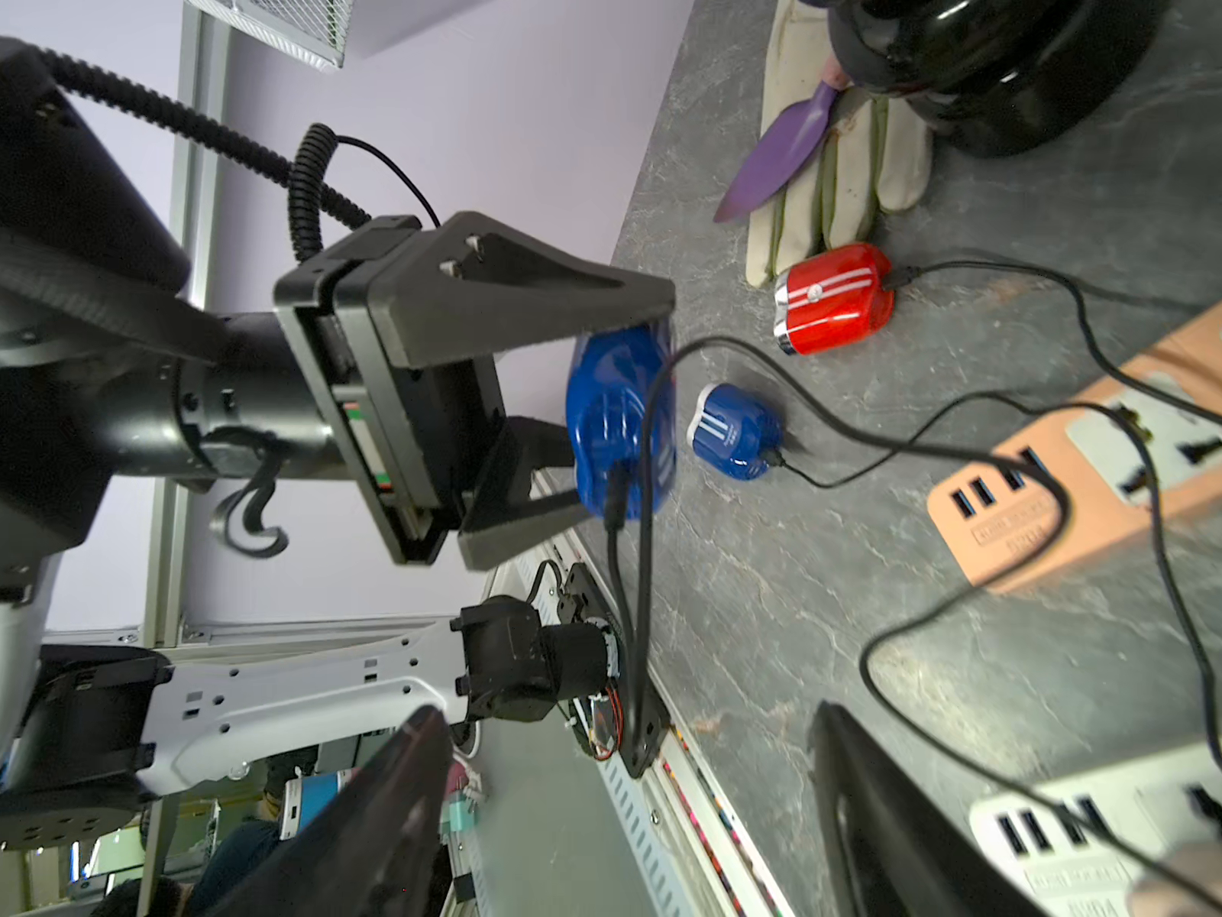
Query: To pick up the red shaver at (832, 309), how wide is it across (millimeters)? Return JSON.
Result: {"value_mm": 63}
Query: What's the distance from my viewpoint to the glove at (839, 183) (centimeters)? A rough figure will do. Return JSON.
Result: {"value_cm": 33}
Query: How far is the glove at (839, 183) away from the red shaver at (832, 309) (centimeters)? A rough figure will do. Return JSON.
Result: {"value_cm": 9}
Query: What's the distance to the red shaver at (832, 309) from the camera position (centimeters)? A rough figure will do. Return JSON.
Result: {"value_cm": 30}
